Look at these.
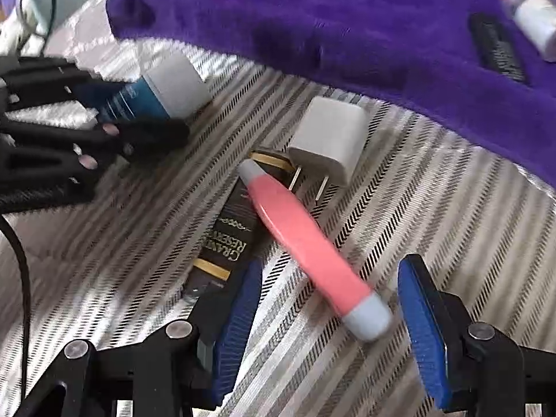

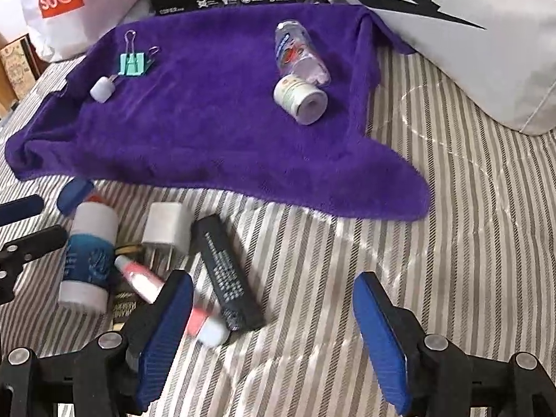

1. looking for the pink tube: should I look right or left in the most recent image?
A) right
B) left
B) left
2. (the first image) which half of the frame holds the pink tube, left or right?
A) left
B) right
B) right
